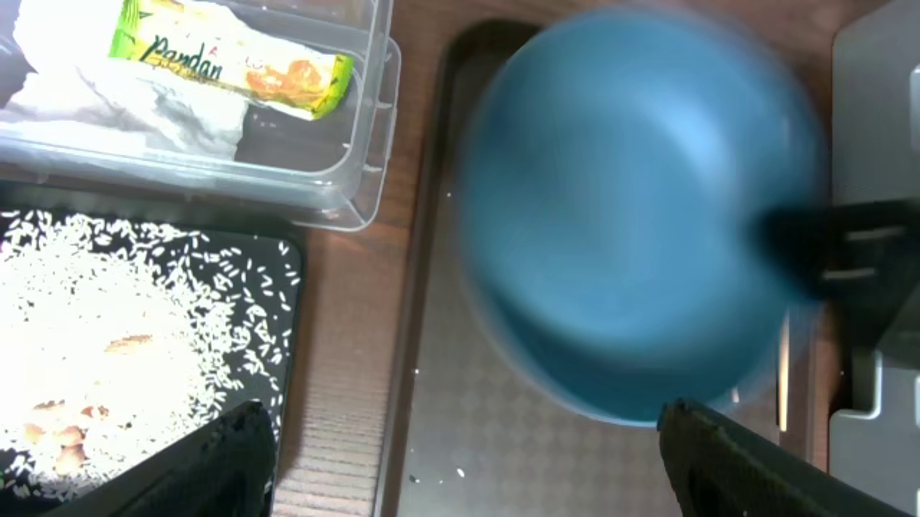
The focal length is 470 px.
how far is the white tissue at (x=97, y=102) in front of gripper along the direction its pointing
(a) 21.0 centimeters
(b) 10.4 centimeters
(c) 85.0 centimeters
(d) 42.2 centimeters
(a) 21.0 centimeters
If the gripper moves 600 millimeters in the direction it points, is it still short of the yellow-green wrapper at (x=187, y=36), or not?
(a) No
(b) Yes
(a) No
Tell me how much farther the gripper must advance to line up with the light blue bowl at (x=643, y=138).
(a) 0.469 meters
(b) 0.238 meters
(b) 0.238 meters
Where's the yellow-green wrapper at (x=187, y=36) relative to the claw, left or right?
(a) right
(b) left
(b) left
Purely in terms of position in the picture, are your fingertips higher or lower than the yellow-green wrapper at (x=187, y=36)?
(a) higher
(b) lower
(b) lower
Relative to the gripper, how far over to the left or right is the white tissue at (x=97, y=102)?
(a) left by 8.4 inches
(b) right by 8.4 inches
(a) left by 8.4 inches
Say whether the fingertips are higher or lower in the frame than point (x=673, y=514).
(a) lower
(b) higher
(b) higher
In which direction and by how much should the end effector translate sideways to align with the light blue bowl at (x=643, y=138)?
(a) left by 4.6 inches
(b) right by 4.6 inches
(b) right by 4.6 inches
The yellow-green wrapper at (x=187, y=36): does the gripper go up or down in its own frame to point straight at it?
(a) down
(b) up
(b) up
